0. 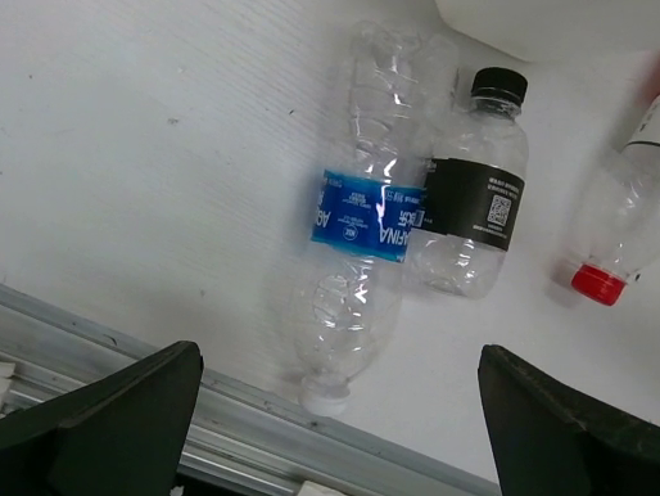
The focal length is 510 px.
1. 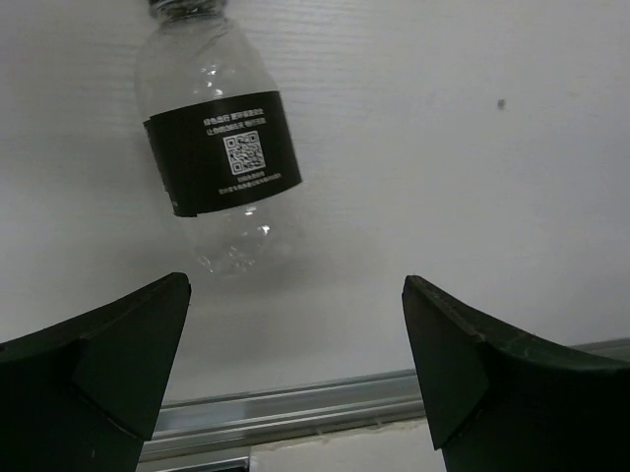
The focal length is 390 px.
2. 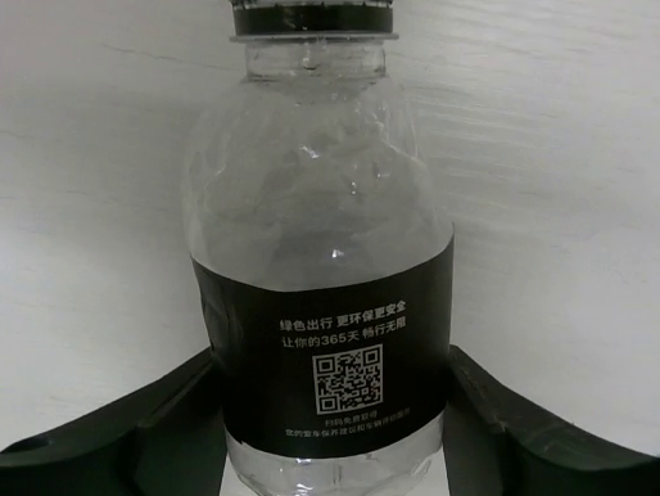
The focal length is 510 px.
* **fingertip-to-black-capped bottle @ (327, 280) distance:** 5.6 cm
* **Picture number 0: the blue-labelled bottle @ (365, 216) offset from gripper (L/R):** right: 1.0 cm
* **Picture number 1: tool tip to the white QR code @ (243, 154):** 5.5 cm
